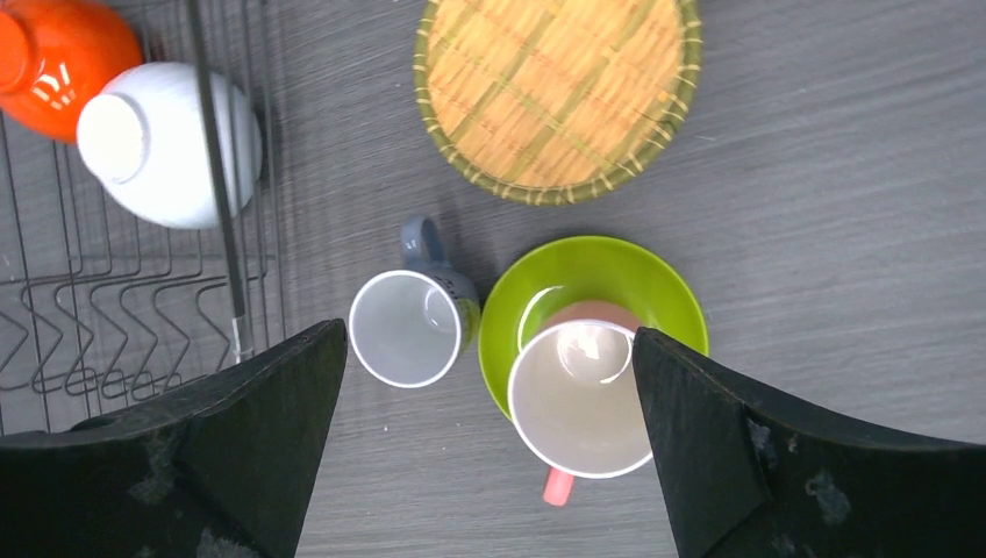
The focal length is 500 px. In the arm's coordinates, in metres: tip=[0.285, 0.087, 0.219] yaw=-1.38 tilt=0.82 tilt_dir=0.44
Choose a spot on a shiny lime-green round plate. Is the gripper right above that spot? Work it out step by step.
Shiny lime-green round plate: at (584, 267)
Where the gripper would land: (565, 278)
Offset right in the picture ≈ 0.012 m
Offset up in the picture ≈ 0.008 m
Picture right, in the arm's axes = (cos(yaw), sin(yaw)) = (cos(-1.38), sin(-1.38)) = (0.190, -0.982)
Picture up, in the arm's axes = (-sin(yaw), cos(yaw)) = (0.982, 0.190)
Move = offset right × picture right + offset up × picture up = 0.012 × (0.190, -0.982) + 0.008 × (0.982, 0.190) = (0.010, -0.010) m
Goal = tip + move = (0.285, 0.087) + (0.010, -0.010) = (0.295, 0.077) m
Length of the move = √(0.010² + (-0.010)²) = 0.014 m
Lined up (within 0.02 m)? 0.014 < 0.02, so yes
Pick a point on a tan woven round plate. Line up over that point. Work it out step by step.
Tan woven round plate: at (556, 80)
Where the gripper would land: (565, 278)
Offset right in the picture ≈ -0.008 m
Offset up in the picture ≈ 0.130 m
Picture right, in the arm's axes = (cos(yaw), sin(yaw)) = (cos(-1.38), sin(-1.38)) = (0.190, -0.982)
Picture up, in the arm's axes = (-sin(yaw), cos(yaw)) = (0.982, 0.190)
Move = offset right × picture right + offset up × picture up = -0.008 × (0.190, -0.982) + 0.130 × (0.982, 0.190) = (0.126, 0.033) m
Goal = tip + move = (0.285, 0.087) + (0.126, 0.033) = (0.411, 0.120) m
Length of the move = √(0.126² + 0.033²) = 0.130 m
Lined up before moving (within 0.02 m)? 0.130 ≥ 0.02, so no
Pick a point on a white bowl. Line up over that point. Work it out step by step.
White bowl: at (142, 134)
Where the gripper would land: (565, 278)
Offset right in the picture ≈ -0.248 m
Offset up in the picture ≈ 0.091 m
Picture right, in the arm's axes = (cos(yaw), sin(yaw)) = (cos(-1.38), sin(-1.38)) = (0.190, -0.982)
Picture up, in the arm's axes = (-sin(yaw), cos(yaw)) = (0.982, 0.190)
Move = offset right × picture right + offset up × picture up = -0.248 × (0.190, -0.982) + 0.091 × (0.982, 0.190) = (0.042, 0.261) m
Goal = tip + move = (0.285, 0.087) + (0.042, 0.261) = (0.327, 0.348) m
Length of the move = √(0.042² + 0.261²) = 0.264 m
Lined up before moving (within 0.02 m)? 0.264 ≥ 0.02, so no
